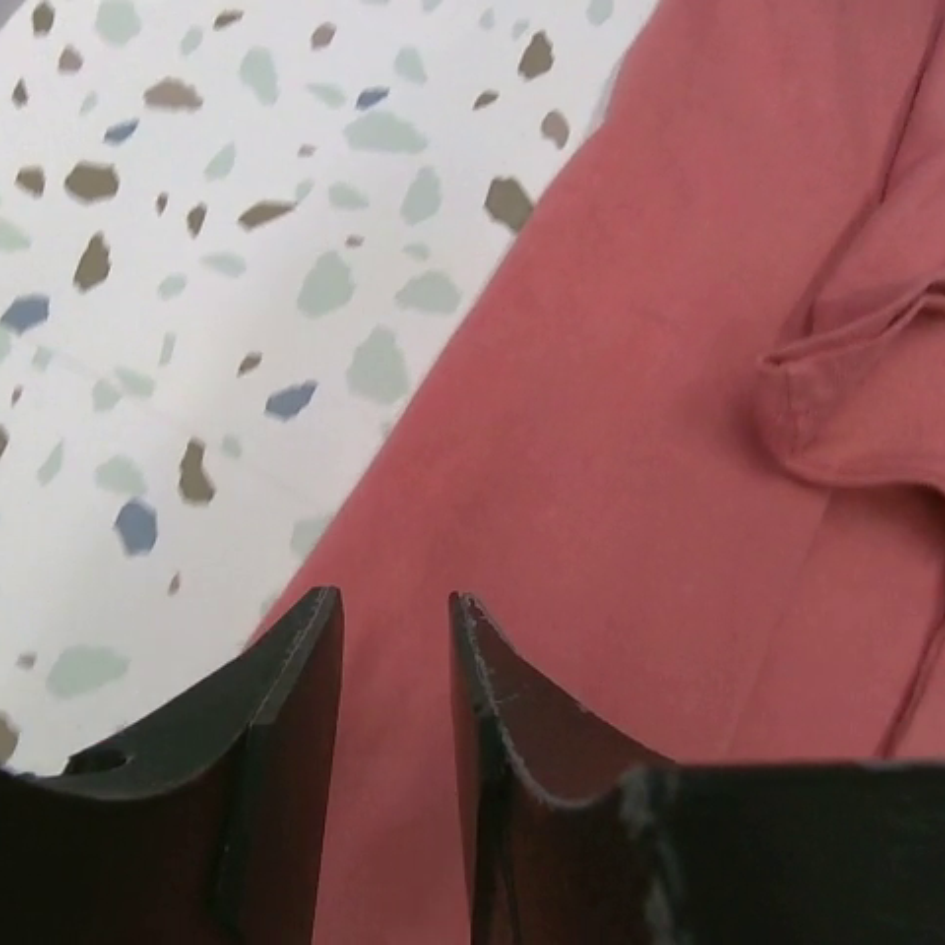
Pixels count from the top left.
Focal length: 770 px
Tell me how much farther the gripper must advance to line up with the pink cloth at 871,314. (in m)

0.078

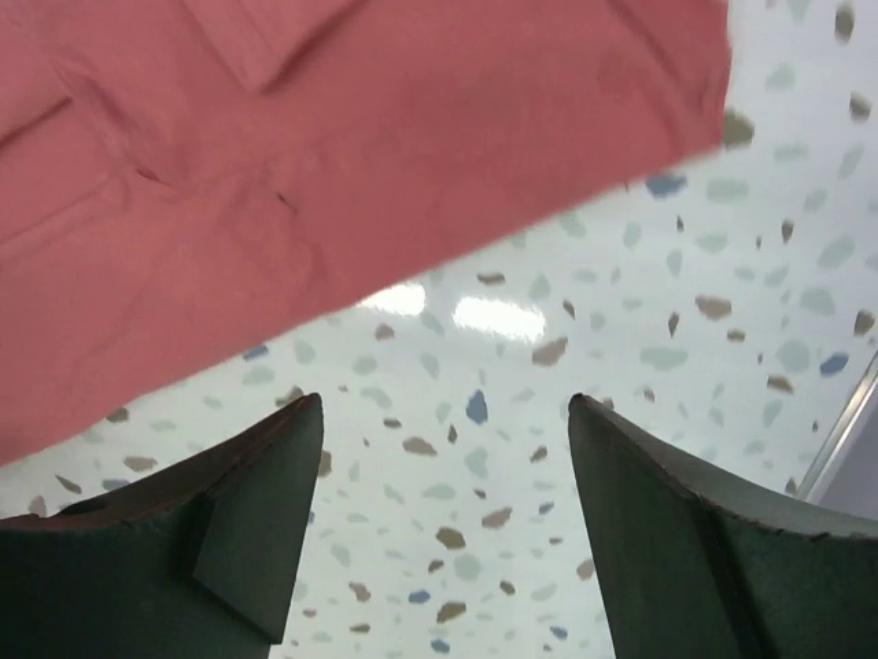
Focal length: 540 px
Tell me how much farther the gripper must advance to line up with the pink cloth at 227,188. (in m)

0.143

